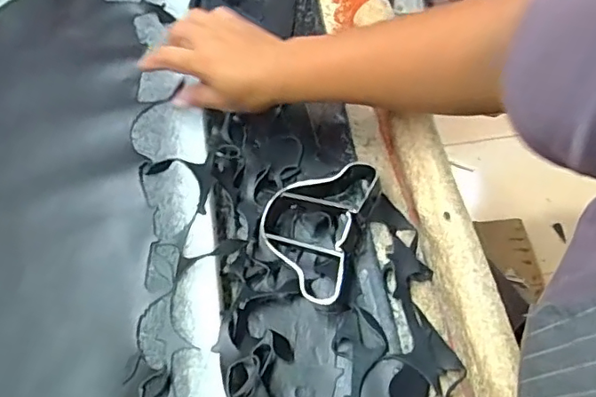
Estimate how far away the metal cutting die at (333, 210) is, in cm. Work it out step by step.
Edges: (360, 162), (310, 302)
Actual span ≈ 13.6 cm
Span in the image = √((360 − 310)² + (302 − 162)²) = 149 px
Focal length ≈ 550 px
Distance = focal length × actual span / span in the image = 550 × 13.6 / 149 = 50.2 cm
